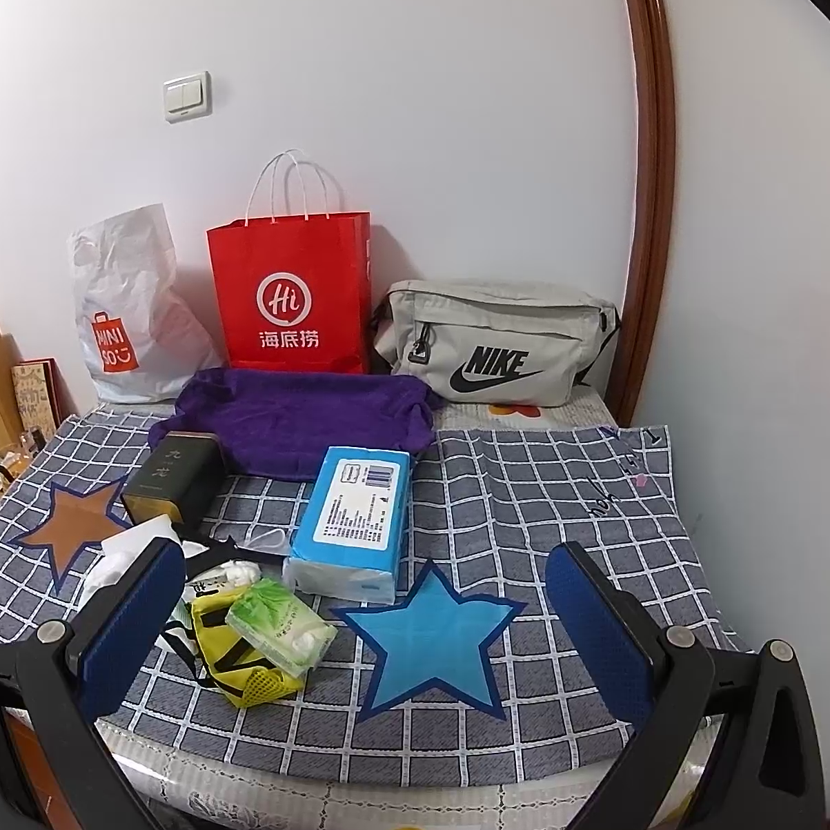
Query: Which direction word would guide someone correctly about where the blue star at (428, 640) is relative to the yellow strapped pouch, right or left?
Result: right
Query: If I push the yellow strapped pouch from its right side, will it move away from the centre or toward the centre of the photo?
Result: away from the centre
